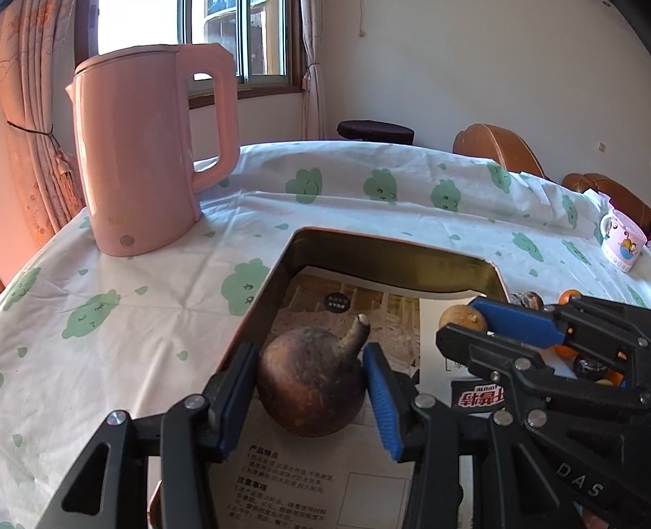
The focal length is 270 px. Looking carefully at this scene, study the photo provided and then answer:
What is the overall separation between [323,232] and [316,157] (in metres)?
0.185

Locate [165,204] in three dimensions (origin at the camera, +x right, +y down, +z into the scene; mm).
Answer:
(-161, -63, 237)

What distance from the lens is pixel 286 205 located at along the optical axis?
299 mm

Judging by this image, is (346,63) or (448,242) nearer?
(448,242)

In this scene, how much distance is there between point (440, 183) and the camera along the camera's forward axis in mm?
333

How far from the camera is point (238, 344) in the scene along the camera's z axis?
0.117 meters

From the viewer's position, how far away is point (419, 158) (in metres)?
0.347

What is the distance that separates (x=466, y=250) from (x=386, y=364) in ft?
0.699

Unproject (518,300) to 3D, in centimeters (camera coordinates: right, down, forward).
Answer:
(14.4, 2.4, 16.4)

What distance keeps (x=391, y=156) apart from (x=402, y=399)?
0.335m

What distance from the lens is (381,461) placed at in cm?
10.8

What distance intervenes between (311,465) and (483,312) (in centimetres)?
11.8

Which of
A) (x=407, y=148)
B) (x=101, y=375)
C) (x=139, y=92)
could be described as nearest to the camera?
(x=101, y=375)

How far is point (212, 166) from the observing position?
0.882ft

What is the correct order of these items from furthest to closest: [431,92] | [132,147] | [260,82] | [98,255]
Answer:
[431,92] → [260,82] → [98,255] → [132,147]

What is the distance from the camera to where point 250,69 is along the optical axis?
135.6 centimetres

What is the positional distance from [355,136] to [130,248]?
190.7 cm

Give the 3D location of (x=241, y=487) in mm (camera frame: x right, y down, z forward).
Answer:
(-38, 105, 92)

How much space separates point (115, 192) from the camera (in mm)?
200

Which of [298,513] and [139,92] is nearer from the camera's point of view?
[298,513]

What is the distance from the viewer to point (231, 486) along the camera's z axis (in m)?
0.091

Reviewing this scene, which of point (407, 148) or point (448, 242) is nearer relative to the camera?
point (448, 242)

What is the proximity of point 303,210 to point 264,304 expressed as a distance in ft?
0.549
